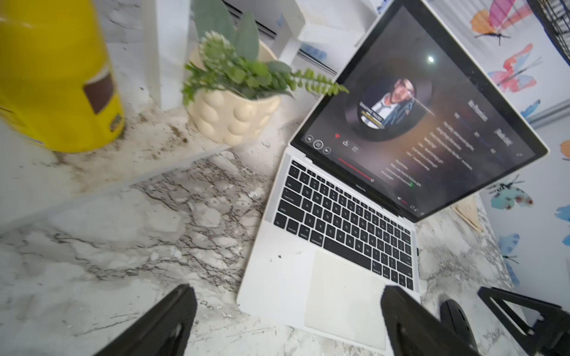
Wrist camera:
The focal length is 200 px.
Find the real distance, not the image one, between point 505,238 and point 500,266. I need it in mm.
About 127 millimeters.
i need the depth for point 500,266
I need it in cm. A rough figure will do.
About 55 centimeters.
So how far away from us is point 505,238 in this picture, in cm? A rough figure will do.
About 62 centimeters.
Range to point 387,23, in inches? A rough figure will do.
About 8 inches.
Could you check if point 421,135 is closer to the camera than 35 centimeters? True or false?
True.
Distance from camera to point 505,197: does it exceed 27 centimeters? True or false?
True.
